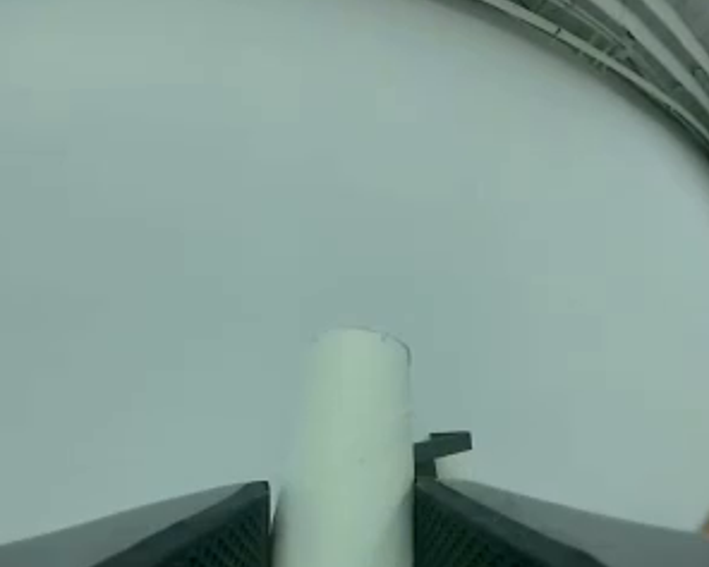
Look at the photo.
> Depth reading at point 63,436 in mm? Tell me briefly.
Maybe 327mm.
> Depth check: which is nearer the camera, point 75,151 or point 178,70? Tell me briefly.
Point 75,151.
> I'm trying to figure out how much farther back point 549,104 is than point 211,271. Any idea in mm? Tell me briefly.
The gap is 641mm.
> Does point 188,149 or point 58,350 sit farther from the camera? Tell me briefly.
The farther one is point 188,149.
